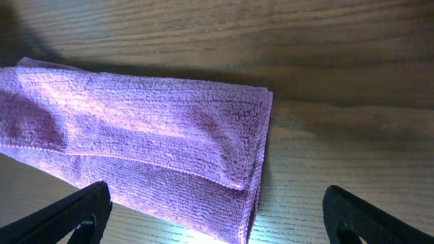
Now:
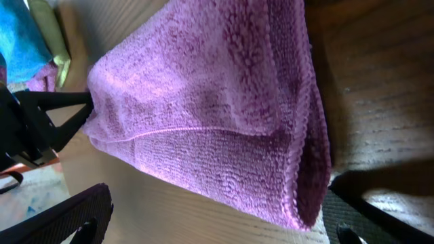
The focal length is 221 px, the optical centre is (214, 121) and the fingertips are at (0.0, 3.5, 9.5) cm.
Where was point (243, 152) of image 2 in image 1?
[216, 195]
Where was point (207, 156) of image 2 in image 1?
[186, 192]
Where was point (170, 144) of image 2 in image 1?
[141, 174]
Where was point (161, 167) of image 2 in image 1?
[125, 191]
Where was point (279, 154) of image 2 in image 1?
[241, 200]
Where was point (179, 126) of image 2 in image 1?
[156, 162]
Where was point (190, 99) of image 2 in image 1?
[178, 147]
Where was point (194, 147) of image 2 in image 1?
[172, 182]
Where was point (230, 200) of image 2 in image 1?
[199, 225]
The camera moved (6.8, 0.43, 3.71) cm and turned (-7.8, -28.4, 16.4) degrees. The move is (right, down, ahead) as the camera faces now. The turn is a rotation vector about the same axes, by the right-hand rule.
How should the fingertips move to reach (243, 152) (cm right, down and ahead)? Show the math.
Same point in image 1: (216, 195)
Lens distortion: small
Without the rotation = (216, 195) rotated by (7.8, 28.4, -16.4) degrees = (353, 151)
Shift in x = 353 - 243 = 110 px
Pixels from centre = 353 - 214 = 139 px
Depth = (focal length × move right - pixels from centre × move ahead) / shift = (221 × 6.8 - 139 × 3.71) / 110 = (1502.8 - 515.69) / 110 = 987.11 / 110 = 9.0 cm
Right of the camera = (x - centre x) × depth / focal length = (243 - 214) × 9.0 / 221 = 1.2 cm
Down from the camera = (y - centre y) × depth / focal length = (152 - 121) × 9.0 / 221 = 1.3 cm
Offset = (right, down, depth) - fingertips = (1.2, 1.3, 9.0) - (0.0, 3.5, 9.5) = (1.2, -2.2, -0.5) cm
Would the fingertips close on that exact spot? no
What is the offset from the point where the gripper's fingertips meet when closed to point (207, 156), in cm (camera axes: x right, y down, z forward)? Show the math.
Same point in image 1: (186, 192)
Lens distortion: small
Without the rotation = (186, 192) rotated by (7.8, 28.4, -16.4) degrees = (316, 153)
Shift in x = 316 - 207 = 109 px
Pixels from centre = 316 - 214 = 102 px
Depth = (focal length × move right - pixels from centre × move ahead) / shift = (221 × 6.8 - 102 × 3.71) / 109 = (1502.8 - 378.42) / 109 = 1124.38 / 109 = 10.3 cm
Right of the camera = (x - centre x) × depth / focal length = (207 - 214) × 10.3 / 221 = -0.3 cm
Down from the camera = (y - centre y) × depth / focal length = (156 - 121) × 10.3 / 221 = 1.6 cm
Offset = (right, down, depth) - fingertips = (-0.3, 1.6, 10.3) - (0.0, 3.5, 9.5) = (-0.3, -1.9, 0.8) cm
Would the fingertips close on that exact spot? maybe
